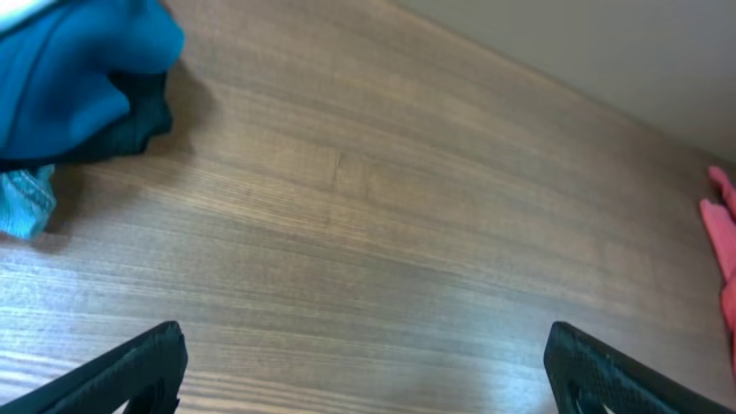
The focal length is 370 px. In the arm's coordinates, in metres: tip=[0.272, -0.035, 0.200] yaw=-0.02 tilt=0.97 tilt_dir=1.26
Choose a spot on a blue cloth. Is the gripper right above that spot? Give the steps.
Blue cloth: pixel (27, 194)
Spot straight below the gripper: (251, 372)
Gap right in the image ≈ -0.154 m
Gap up in the image ≈ 0.094 m
Image right, in the arm's axes = (cos(yaw), sin(yaw)) = (cos(-0.02), sin(-0.02)) = (1.000, -0.020)
Image up, in the arm's axes = (-sin(yaw), cos(yaw)) = (0.020, 1.000)
Move = gap right × image right + gap up × image up = -0.154 × (1.000, -0.020) + 0.094 × (0.020, 1.000) = (-0.152, 0.097) m
Target = tip + move = (0.272, -0.035) + (-0.152, 0.097) = (0.120, 0.062) m
Distance to move = √((-0.152)² + 0.097²) = 0.180 m
Lined up (within 0.02 m)? 0.180 ≥ 0.02, so no
